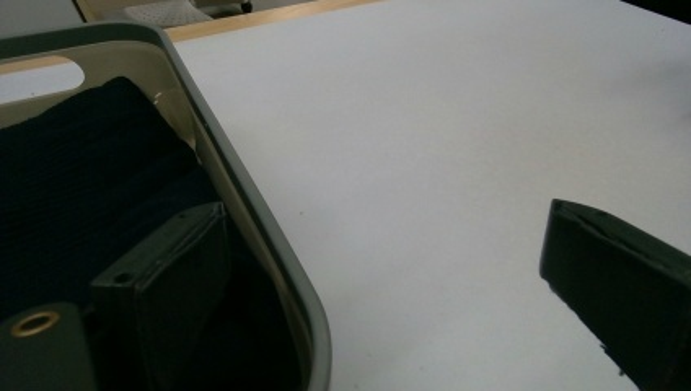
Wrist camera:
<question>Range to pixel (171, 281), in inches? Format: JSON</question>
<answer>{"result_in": 2.6}</answer>
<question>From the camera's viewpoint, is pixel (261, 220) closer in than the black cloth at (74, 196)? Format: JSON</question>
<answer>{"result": true}</answer>
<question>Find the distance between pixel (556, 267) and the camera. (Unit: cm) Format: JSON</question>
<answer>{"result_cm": 8.5}</answer>
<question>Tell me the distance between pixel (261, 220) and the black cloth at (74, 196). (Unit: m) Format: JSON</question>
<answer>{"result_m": 0.134}</answer>
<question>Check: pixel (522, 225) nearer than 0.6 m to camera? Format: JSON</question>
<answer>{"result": true}</answer>
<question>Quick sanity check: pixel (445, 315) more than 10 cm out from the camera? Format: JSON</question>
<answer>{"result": true}</answer>
